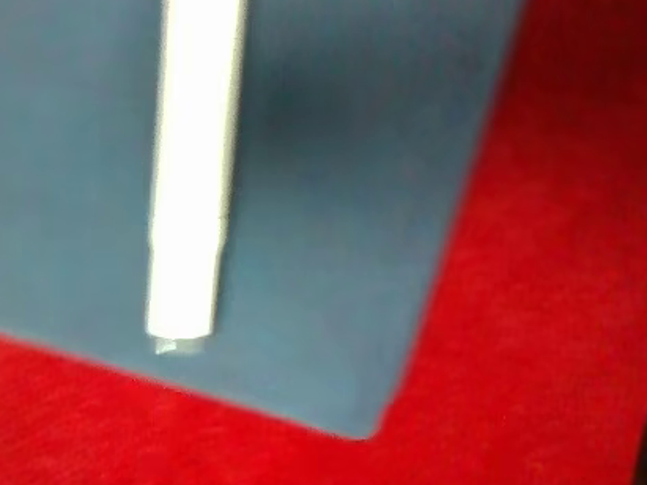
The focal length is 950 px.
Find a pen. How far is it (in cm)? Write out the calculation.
Location: (200, 109)
Edges: (156, 110), (236, 115)
Span in the image = √((236 - 156)² + (115 - 110)²) = 80 px
Real span ≈ 2.1 cm
Depth = focal length × real span / span in the image = 950 × 2.1 / 80 = 24.9 cm
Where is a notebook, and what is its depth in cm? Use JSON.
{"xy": [3, 156], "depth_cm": 25.1}
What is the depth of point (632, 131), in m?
0.27
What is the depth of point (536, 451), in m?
0.28
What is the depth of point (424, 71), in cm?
25.2
